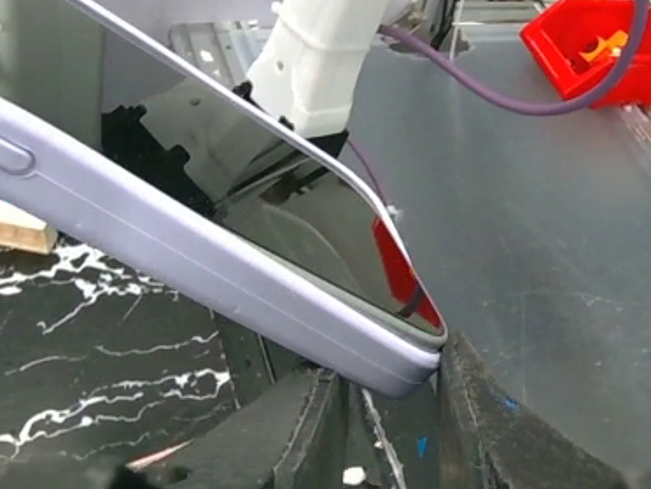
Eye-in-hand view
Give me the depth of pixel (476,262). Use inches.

From the lens, pixel (476,262) is about 24.9in away.

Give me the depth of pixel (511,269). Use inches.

From the lens, pixel (511,269) is about 25.0in away.

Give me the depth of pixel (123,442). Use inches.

From the lens, pixel (123,442) is about 19.0in away.

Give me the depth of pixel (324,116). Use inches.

From the lens, pixel (324,116) is about 19.0in away.

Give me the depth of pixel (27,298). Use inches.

From the lens, pixel (27,298) is about 21.2in away.

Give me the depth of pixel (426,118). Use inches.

From the lens, pixel (426,118) is about 29.4in away.

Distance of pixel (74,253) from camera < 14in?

no

